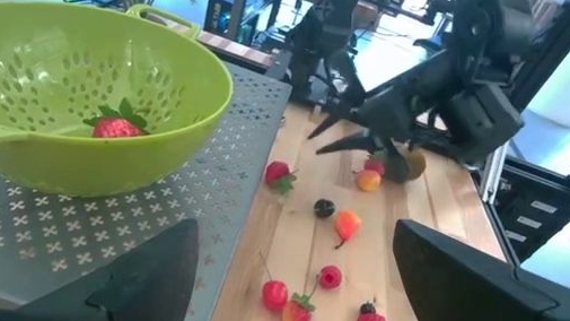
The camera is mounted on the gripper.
> Determine whether point (287,223) is located at a distance greater than 100 cm from the camera. Reply YES or NO.
NO.
> Nearer to camera: point (119,242), or point (376,167)?
Point (119,242).
> Looking at this photo, would you say point (465,9) is nearer to the camera than point (443,240)? Reply YES or NO.
NO.
> Give the 3D distance separating point (465,9) and point (287,223).
~31 cm.
